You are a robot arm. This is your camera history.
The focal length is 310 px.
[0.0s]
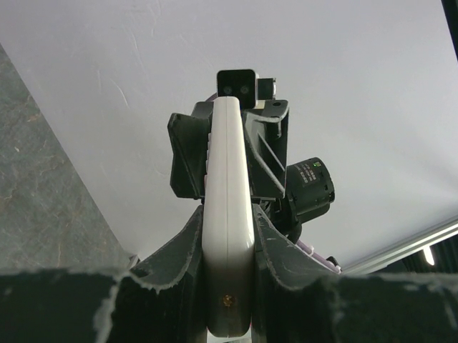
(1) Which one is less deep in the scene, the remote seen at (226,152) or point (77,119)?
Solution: I'd say the remote seen at (226,152).
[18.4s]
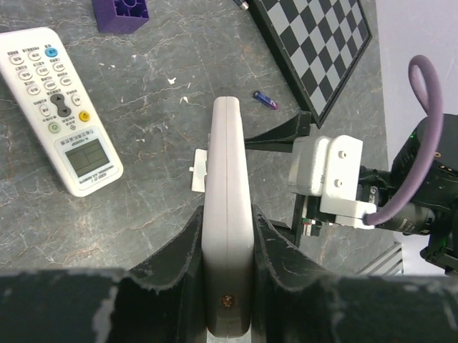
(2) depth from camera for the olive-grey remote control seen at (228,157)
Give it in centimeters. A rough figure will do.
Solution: Around 13 cm.
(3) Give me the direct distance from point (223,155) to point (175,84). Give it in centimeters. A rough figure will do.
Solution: Roughly 23 cm in a straight line.
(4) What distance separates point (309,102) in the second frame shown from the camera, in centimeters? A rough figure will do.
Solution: Point (309,102) in the second frame shown sits about 48 cm away.
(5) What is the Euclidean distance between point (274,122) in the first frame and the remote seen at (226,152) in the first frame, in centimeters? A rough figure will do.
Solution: It's about 12 cm.
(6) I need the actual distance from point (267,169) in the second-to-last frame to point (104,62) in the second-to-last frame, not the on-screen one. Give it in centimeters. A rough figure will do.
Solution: Estimated: 62 cm.
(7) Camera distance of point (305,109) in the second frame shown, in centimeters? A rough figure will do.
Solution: About 49 cm.
